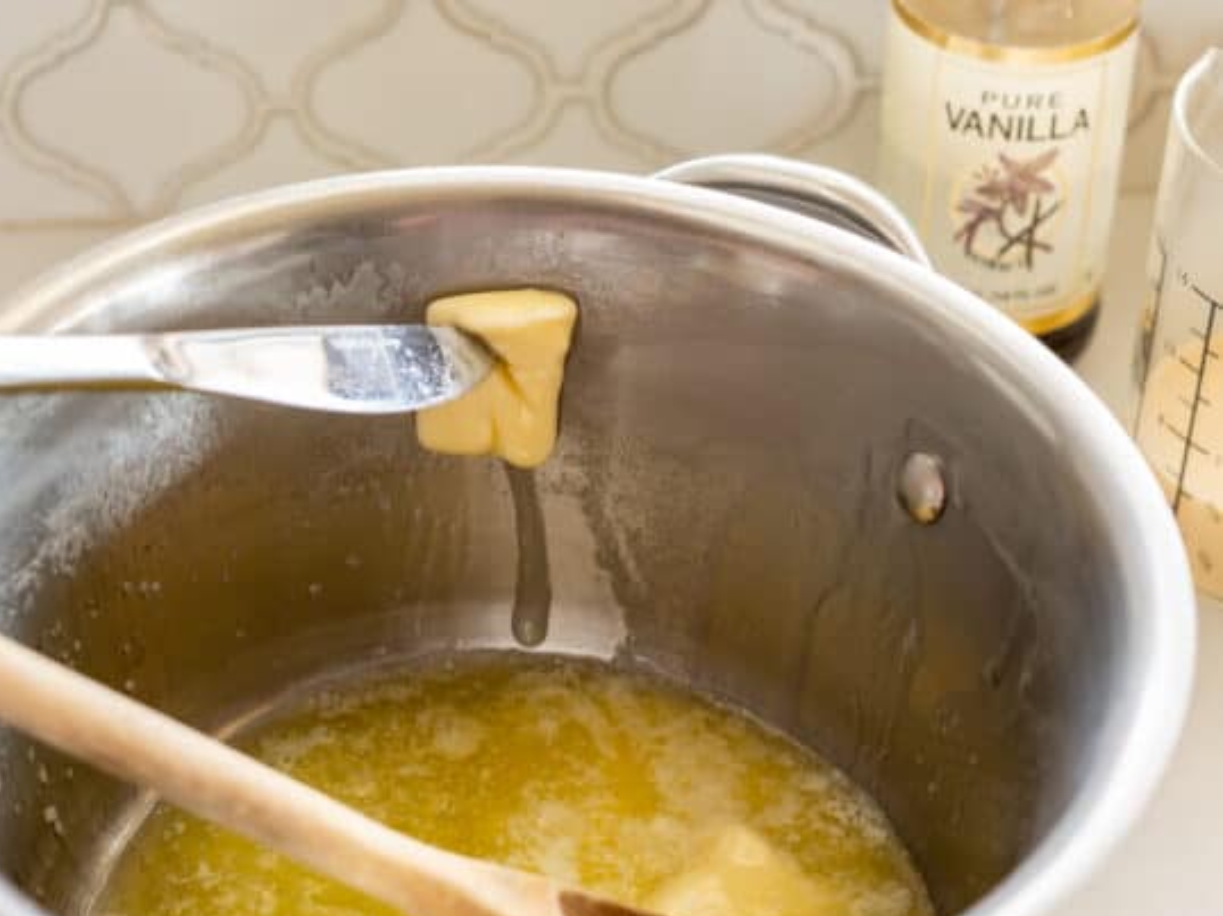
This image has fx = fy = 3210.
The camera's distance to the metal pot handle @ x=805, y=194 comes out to 66 centimeters.
